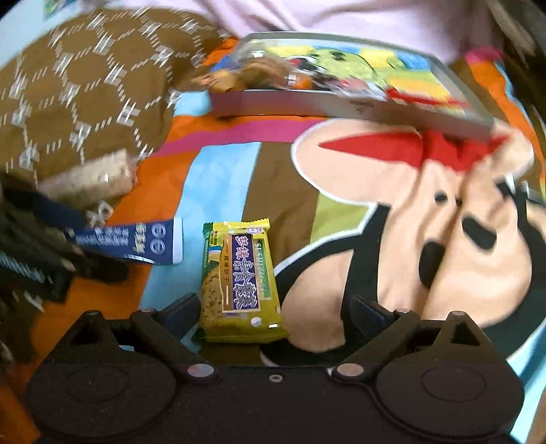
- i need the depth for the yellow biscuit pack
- Seen from the camera, the yellow biscuit pack lies at a depth of 15.5 cm.
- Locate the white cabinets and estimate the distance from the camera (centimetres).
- I can't spot any white cabinets.
